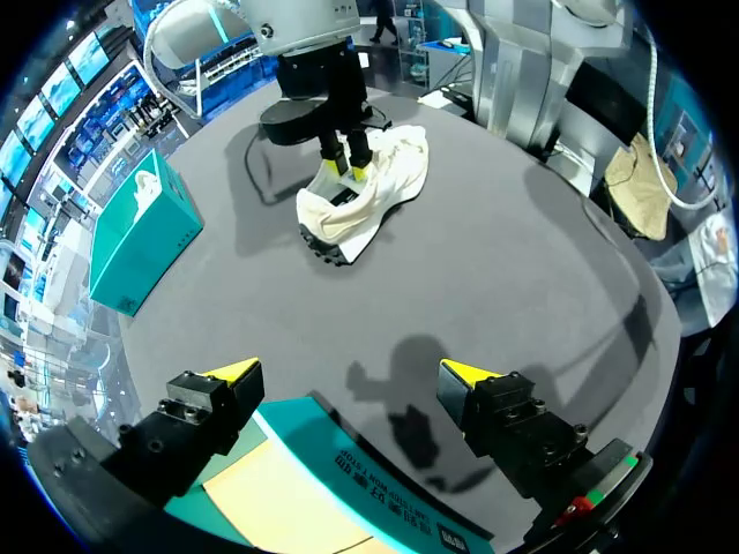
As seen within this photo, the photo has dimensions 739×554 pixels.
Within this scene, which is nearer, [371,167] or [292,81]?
[292,81]

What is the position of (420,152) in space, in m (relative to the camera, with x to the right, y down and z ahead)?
(0.098, -0.205, 0.362)

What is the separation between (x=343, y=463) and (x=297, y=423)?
6.0cm

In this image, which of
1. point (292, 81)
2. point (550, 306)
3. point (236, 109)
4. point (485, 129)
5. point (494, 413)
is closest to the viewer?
point (494, 413)

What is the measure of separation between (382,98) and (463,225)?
457 mm

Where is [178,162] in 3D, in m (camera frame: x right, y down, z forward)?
(-0.657, -0.409, 0.618)

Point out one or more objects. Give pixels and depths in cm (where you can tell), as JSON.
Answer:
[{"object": "teal box", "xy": [143, 231]}, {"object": "shoe", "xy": [381, 191], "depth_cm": 32.0}]

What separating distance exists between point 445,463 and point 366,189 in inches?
14.40

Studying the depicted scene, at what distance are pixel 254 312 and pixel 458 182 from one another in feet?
1.313

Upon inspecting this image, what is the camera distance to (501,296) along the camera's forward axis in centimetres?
29.8

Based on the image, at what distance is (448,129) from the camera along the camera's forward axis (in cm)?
44.5

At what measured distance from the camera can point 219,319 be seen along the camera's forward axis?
350 mm

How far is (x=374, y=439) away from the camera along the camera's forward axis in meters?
0.254

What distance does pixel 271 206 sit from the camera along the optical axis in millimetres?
426

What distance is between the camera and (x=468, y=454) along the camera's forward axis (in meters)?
0.225

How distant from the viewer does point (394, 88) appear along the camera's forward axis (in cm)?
187.8

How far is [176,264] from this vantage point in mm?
416

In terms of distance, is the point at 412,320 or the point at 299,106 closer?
the point at 299,106
